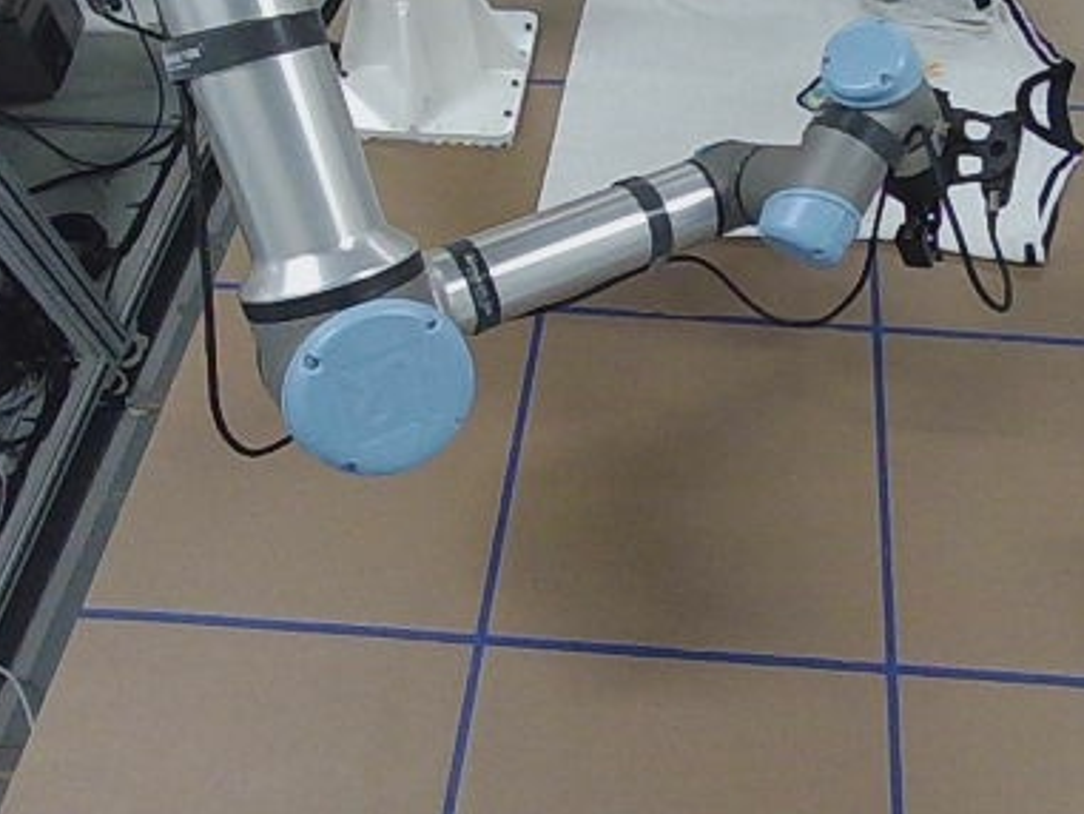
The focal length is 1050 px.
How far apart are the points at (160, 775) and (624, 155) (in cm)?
88.9
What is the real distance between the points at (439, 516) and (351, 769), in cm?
25.7
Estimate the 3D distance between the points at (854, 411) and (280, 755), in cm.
67.2
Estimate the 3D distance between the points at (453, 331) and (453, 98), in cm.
86.9
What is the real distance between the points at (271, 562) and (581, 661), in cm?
33.7
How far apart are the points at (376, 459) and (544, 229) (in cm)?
27.4
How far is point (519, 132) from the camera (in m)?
1.42
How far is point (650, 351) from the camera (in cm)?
122.2
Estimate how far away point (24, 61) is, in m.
2.44
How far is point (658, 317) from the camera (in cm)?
124.9
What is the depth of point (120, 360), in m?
2.14
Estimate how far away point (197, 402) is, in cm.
117.8
